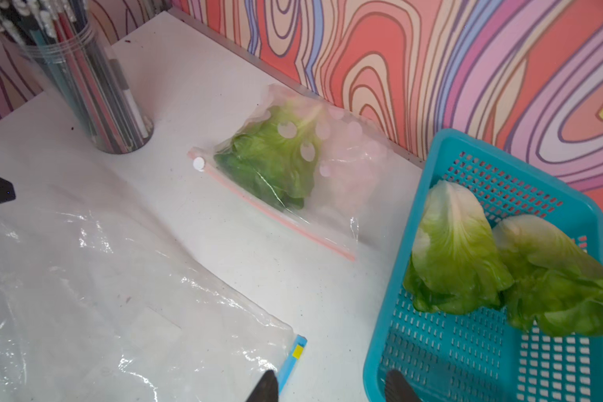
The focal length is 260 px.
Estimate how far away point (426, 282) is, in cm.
33.0
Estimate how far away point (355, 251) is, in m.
0.394
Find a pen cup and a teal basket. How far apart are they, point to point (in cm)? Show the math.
Pen cup: pixel (75, 66), depth ≈ 27.7 cm
Teal basket: pixel (519, 394), depth ≈ 34.6 cm
Offset in the image plane ≈ 63.3 cm
Depth offset = 34.6 - 27.7 = 6.9 cm
Distance = √(offset in the image plane² + depth offset²) = √(63.3² + 6.9²) = 63.7 cm
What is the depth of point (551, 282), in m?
0.285
